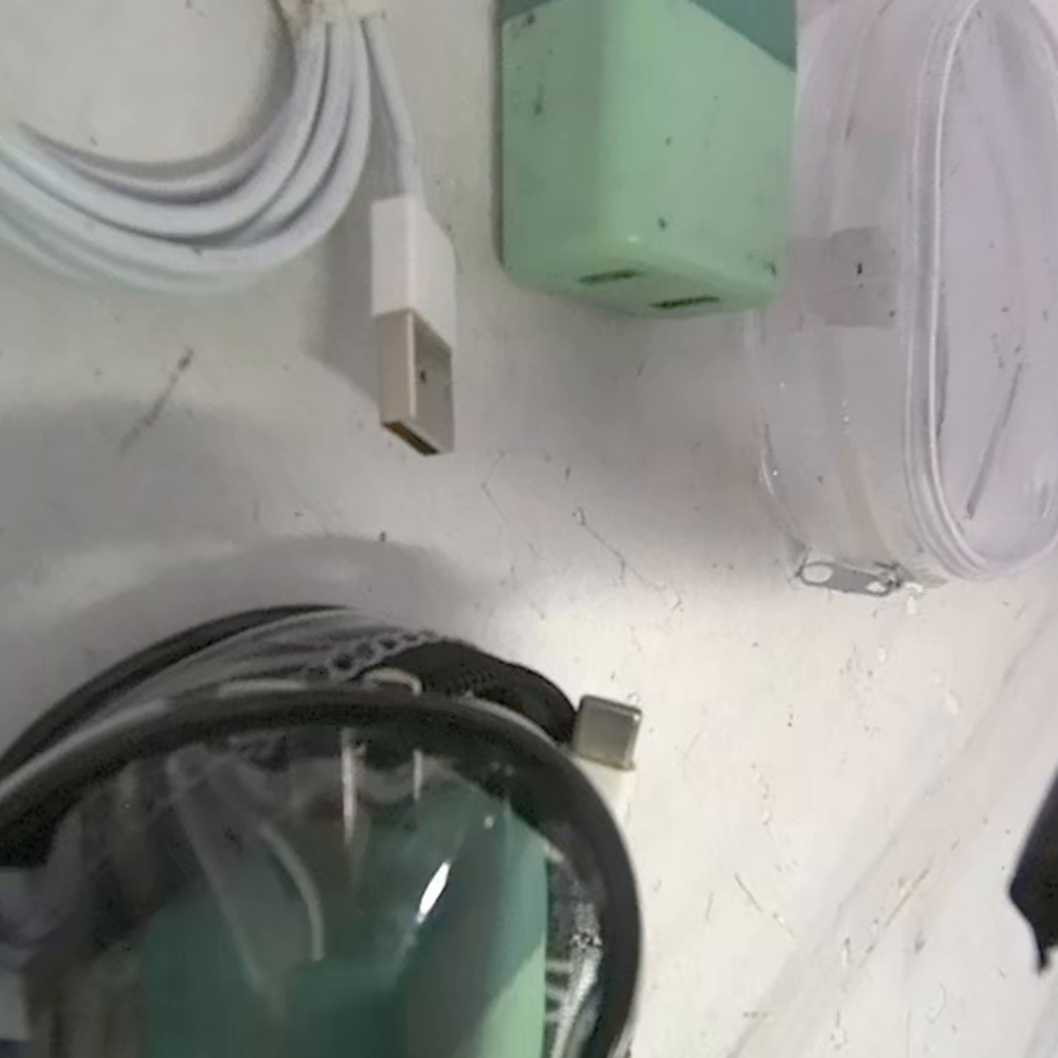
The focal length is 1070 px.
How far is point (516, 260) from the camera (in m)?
0.149
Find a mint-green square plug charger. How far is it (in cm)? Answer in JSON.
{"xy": [645, 7], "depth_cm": 13.4}
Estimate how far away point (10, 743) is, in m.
0.105
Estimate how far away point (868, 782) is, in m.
0.244
